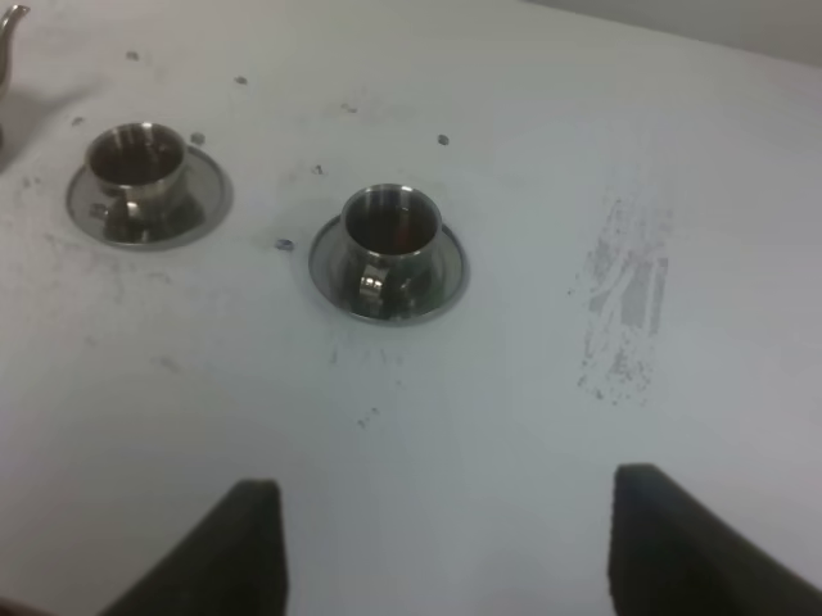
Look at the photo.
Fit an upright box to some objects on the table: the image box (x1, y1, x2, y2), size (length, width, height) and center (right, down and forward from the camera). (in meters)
metal saucer: [67, 148, 232, 250]; [0.096, 0.069, 0.016]; [-0.159, -0.065, 0.484] m

